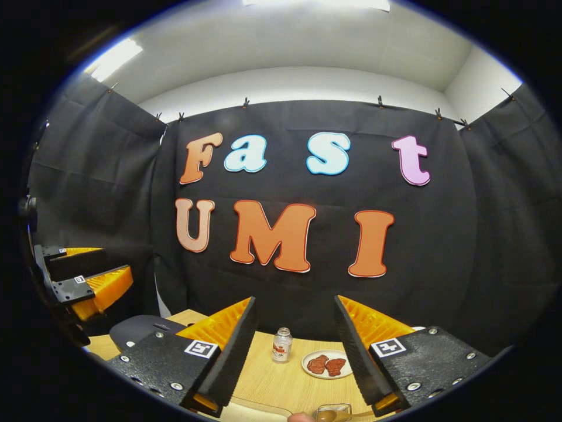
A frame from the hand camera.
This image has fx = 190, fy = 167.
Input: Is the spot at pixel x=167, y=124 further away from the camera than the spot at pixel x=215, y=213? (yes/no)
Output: Yes.
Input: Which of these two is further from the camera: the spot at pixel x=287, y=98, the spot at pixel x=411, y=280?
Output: spot at pixel x=287, y=98
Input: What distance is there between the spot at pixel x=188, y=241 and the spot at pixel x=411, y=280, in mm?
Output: 1057
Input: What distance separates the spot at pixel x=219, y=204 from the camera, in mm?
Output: 849
